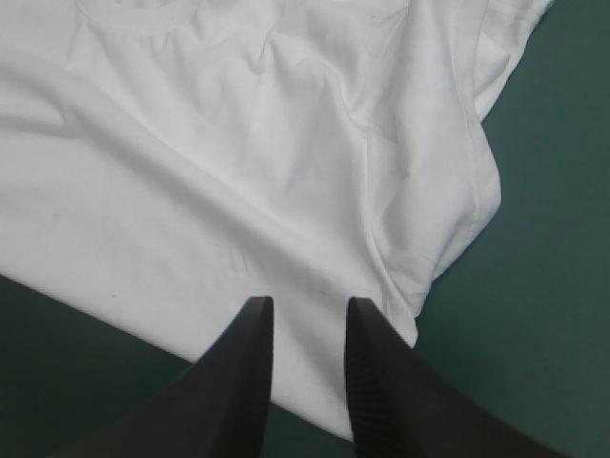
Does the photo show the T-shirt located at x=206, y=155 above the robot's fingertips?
yes
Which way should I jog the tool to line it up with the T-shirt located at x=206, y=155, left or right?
left
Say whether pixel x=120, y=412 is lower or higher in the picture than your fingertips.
lower
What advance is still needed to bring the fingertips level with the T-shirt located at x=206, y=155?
8.3 inches
